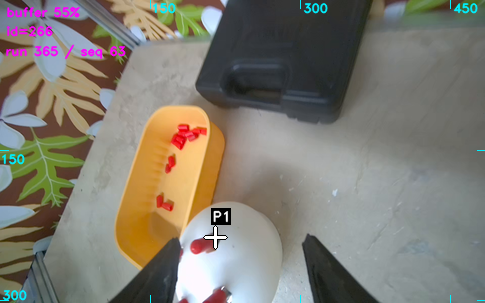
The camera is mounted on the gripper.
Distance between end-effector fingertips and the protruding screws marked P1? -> Roughly 2.9 inches.
